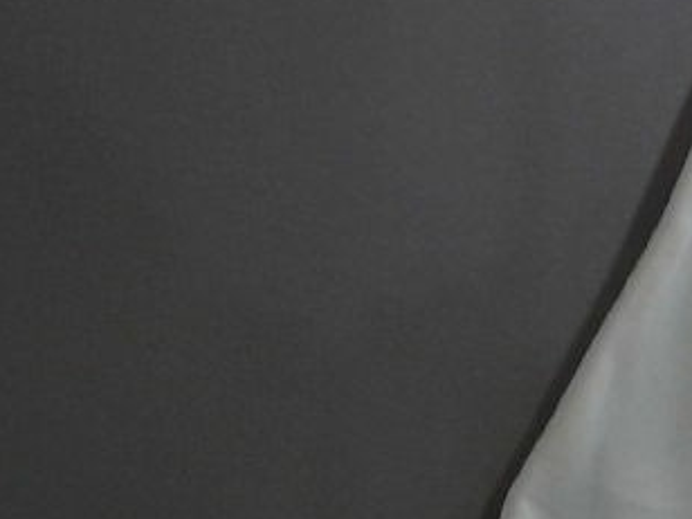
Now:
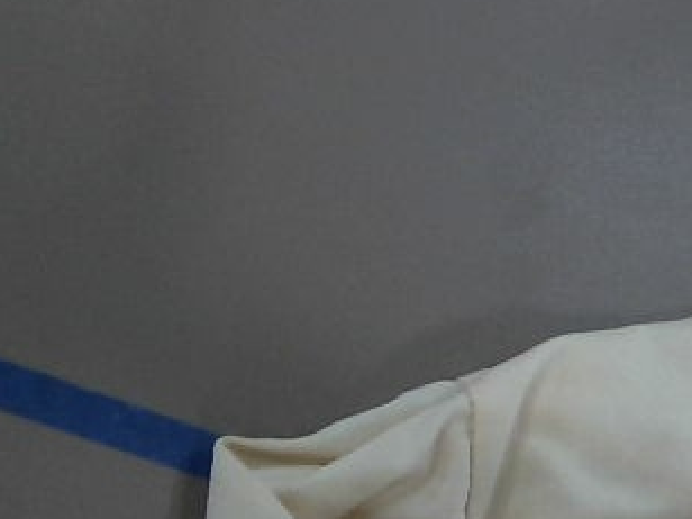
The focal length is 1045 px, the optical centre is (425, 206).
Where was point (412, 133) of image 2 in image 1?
out of view
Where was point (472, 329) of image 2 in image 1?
out of view
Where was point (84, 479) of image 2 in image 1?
out of view
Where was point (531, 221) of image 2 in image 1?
out of view
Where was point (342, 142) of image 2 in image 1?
out of view
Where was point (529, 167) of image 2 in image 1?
out of view
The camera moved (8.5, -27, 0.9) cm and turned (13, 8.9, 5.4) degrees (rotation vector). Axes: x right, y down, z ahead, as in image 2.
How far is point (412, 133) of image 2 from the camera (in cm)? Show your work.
In image 1: out of view, so can't triangulate
Depth ≈ 27.5 cm
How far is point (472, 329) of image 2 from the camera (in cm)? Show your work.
In image 1: out of view, so can't triangulate
Depth ≈ 26.7 cm
